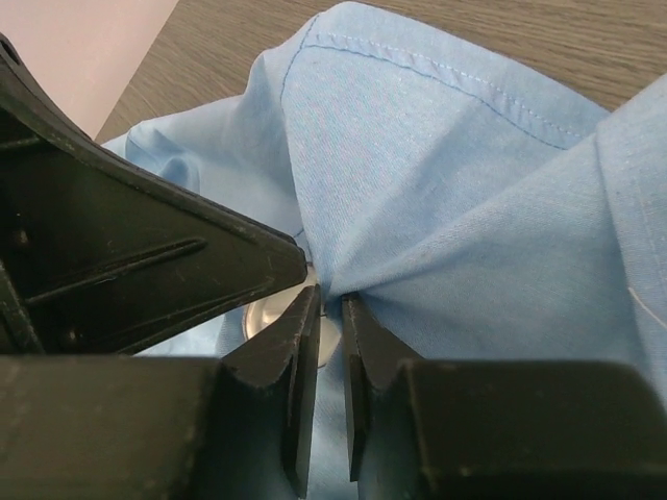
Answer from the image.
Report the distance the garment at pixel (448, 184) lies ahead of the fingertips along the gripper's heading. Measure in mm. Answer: That'd be 18mm.
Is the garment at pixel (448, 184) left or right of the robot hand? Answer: Right, I think.
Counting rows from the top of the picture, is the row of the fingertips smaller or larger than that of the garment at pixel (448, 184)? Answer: The row number is larger for the fingertips.
